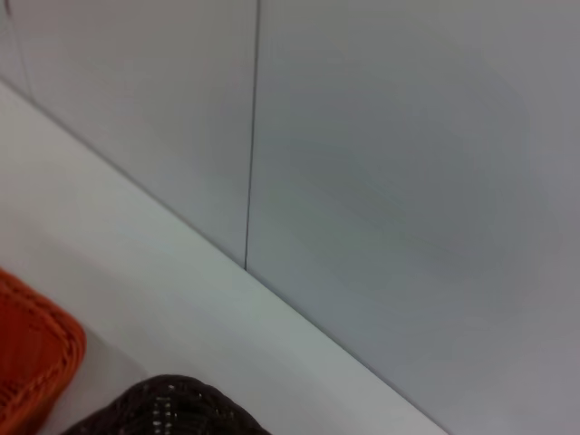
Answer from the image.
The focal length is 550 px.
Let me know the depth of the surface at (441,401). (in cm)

Its depth is about 43.3 centimeters.

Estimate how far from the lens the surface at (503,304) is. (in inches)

That's 13.6 inches.

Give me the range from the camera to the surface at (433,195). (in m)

Roughly 0.342 meters.

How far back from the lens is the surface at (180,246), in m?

Depth: 0.552 meters.

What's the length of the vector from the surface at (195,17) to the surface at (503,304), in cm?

Estimated: 30.3 centimeters.

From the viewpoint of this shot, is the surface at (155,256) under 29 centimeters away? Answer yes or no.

No.

